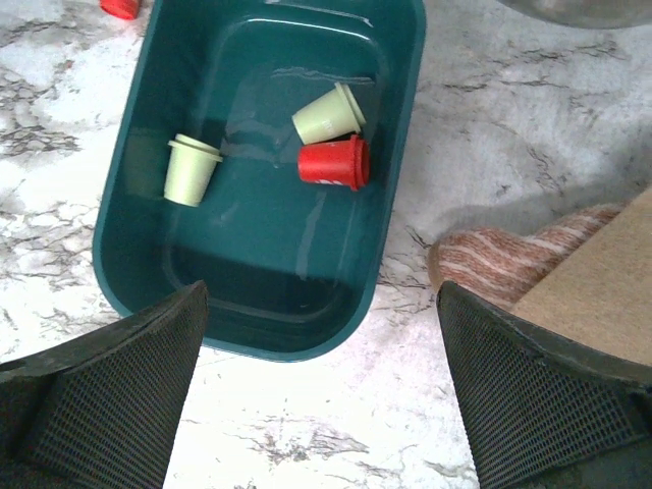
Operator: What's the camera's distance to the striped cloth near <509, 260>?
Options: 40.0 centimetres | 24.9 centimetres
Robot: 24.9 centimetres
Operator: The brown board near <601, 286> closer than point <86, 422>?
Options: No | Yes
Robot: No
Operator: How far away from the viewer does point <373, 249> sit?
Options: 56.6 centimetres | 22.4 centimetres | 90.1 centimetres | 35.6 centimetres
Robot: 22.4 centimetres
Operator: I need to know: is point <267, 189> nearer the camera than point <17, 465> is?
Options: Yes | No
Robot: No
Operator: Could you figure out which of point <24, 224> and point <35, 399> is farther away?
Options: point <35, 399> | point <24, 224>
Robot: point <24, 224>
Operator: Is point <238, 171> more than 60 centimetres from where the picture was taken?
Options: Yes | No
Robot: No
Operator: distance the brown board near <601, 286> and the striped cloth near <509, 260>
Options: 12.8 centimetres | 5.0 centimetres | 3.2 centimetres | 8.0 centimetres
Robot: 5.0 centimetres
